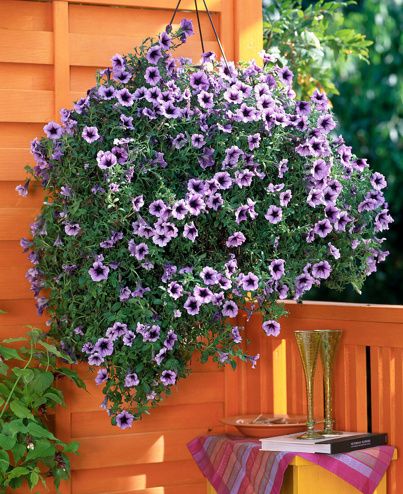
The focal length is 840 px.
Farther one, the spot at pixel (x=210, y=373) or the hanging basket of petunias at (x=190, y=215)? The spot at pixel (x=210, y=373)
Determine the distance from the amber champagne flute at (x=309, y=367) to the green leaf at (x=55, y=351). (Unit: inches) About 21.9 in
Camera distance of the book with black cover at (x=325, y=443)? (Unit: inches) About 67.7 in
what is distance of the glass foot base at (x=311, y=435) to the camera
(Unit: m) About 1.790 m
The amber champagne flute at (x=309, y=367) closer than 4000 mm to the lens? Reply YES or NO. YES
